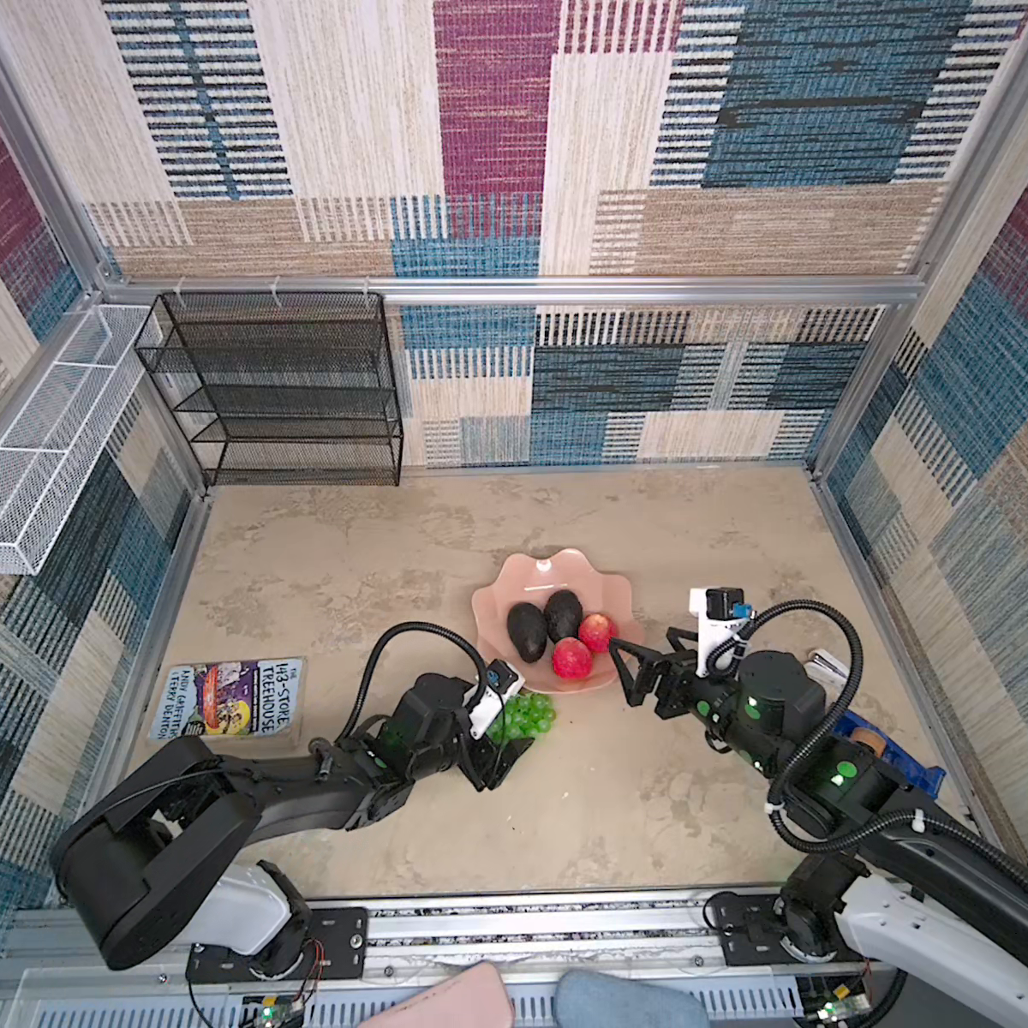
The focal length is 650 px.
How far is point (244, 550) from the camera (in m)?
1.129
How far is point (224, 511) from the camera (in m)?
1.187
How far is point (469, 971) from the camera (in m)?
0.717
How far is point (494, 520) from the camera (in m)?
1.159
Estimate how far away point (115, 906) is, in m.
0.423
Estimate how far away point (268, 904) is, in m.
0.610
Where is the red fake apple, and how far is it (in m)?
(571, 660), 0.907 m
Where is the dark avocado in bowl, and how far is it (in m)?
(564, 610), 0.970 m
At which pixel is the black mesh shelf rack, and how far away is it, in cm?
(268, 389), 112.9 cm
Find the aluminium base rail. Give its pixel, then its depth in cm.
(543, 942), 76.4 cm
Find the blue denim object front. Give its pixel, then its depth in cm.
(588, 991), 69.3 cm
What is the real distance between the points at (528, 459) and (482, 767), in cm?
64.7
